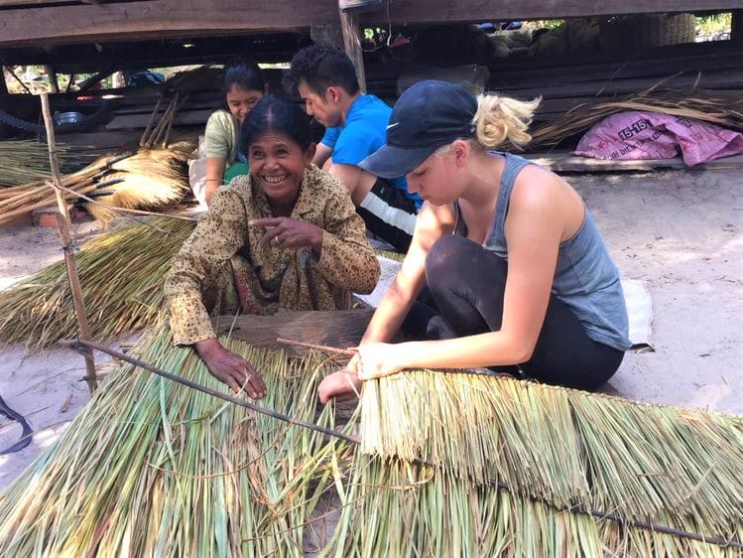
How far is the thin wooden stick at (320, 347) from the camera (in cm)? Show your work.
Edge pixels: (277, 341), (356, 352)
Physical span ≈ 21.7 cm
Apparent span = sqrt((356 - 277)^2 + (352 - 341)^2) = 80 px
Focal length ≈ 720 px
Distance = focal length * physical span / apparent span = 720 * 21.7 / 80 = 195.3 cm
